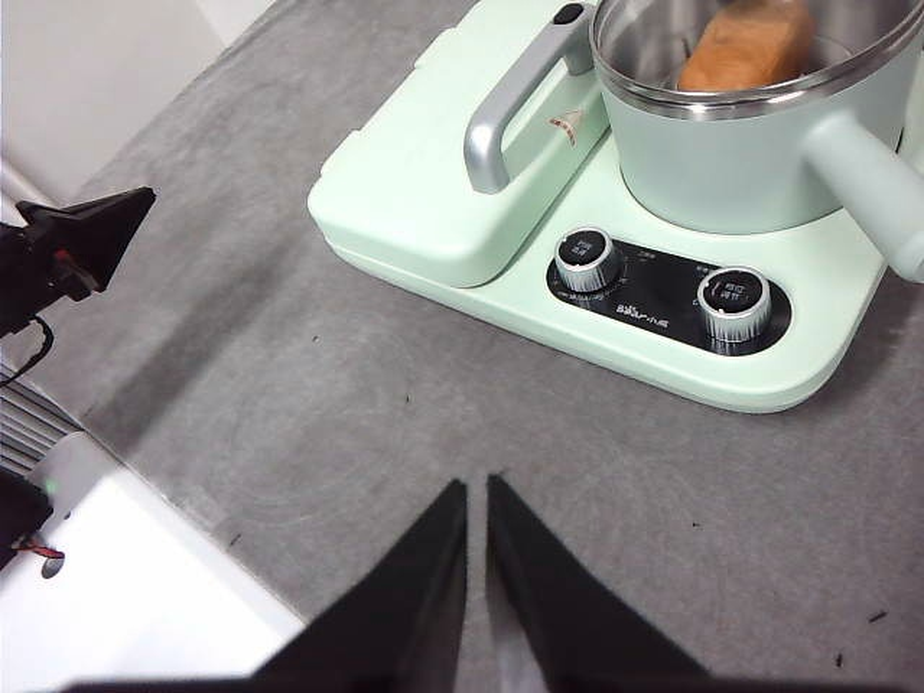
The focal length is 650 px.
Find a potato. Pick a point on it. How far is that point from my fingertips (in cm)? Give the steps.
Where the fingertips would meet: at (478, 500), depth ~ 12.3 cm
Potato: at (744, 48), depth ~ 31.5 cm
Forward = object depth - fingertip depth = 31.5 - 12.3 = 19.2 cm
Right of the fingertips ~ 12.9 cm
Down from the fingertips ~ -17.2 cm
Distance = sqrt(forward**2 + right**2 + down**2) = sqrt(19.2**2 + 12.9**2 + (-17.2)**2) = 28.8 cm
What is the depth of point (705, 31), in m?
0.348
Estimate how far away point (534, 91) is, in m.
0.412
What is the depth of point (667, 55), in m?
0.362
